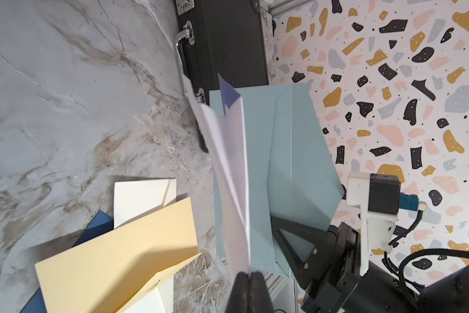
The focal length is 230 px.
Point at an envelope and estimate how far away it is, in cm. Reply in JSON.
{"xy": [98, 278], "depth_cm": 29.5}
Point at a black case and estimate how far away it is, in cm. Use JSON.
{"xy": [213, 6], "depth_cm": 39.1}
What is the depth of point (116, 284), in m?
0.312
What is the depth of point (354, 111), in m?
0.630
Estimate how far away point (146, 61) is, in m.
0.359
